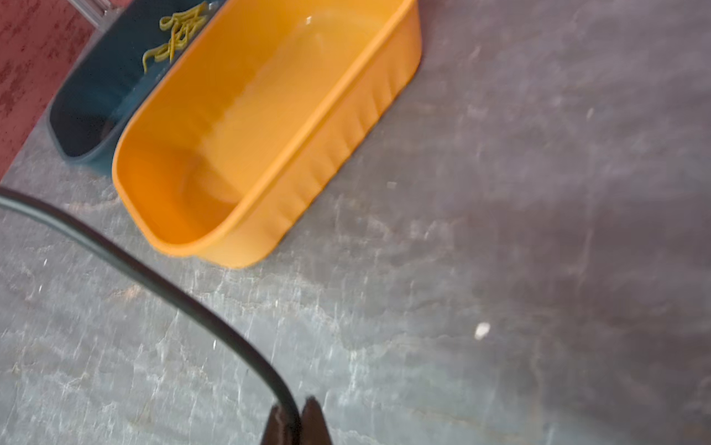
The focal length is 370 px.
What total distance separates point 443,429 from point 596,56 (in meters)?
0.216

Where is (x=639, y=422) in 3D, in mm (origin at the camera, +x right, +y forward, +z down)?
(113, 178, 76)

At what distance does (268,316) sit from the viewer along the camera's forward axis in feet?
0.813

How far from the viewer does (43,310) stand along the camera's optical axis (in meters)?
0.328

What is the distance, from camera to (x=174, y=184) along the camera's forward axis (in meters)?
0.311

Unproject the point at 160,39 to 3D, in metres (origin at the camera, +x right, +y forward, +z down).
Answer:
(-0.234, 0.408, -0.206)

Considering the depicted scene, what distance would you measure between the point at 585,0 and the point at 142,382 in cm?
38.9

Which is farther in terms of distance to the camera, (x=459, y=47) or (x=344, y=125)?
(x=459, y=47)

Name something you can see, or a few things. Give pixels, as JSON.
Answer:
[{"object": "thin black cable", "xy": [85, 231]}]

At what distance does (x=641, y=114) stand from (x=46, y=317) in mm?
483

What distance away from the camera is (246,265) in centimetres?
25.4

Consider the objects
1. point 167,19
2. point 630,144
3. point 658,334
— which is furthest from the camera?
point 167,19

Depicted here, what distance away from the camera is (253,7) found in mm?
310

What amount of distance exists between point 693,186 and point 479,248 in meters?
0.094

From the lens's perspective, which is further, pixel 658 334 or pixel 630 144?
pixel 630 144

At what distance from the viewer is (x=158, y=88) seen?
11.21 inches

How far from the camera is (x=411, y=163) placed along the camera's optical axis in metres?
0.258

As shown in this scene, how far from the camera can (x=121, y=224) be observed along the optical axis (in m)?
0.337
